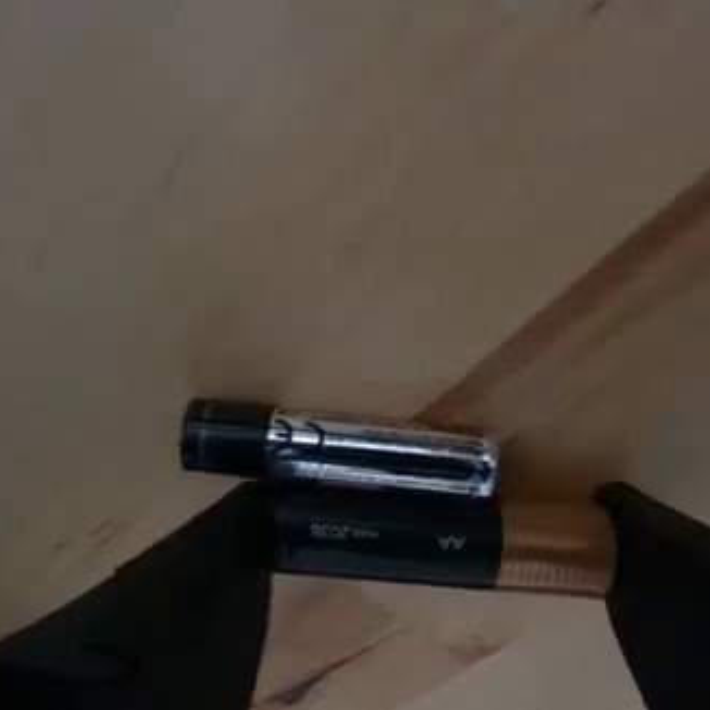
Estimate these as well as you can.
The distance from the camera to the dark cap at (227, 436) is 9.6 cm.
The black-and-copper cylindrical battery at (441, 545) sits 9.6 cm from the camera.
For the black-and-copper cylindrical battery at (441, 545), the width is 1.2 cm.
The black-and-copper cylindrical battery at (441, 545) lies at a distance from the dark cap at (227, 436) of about 3.3 cm.
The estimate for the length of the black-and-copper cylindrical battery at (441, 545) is 4.7 cm.
